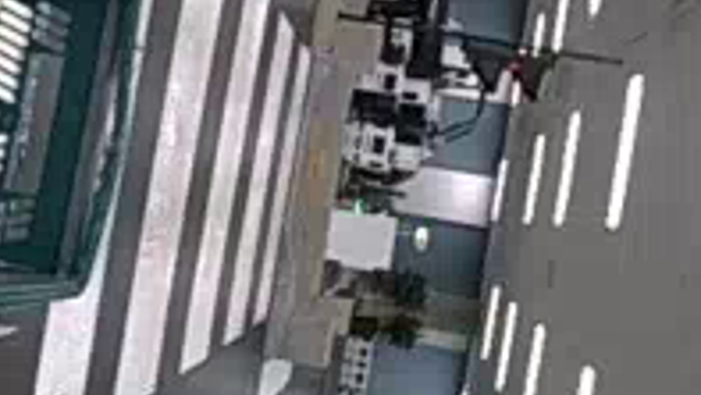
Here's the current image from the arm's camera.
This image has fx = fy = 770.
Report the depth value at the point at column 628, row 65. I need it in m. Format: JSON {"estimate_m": 6.90}
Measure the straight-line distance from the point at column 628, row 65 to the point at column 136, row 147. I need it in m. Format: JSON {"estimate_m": 5.21}
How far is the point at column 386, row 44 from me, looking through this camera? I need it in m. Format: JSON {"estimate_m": 9.24}
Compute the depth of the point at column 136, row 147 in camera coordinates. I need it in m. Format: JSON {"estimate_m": 2.95}
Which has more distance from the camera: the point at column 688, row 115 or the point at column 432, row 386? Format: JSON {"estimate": "point at column 432, row 386"}
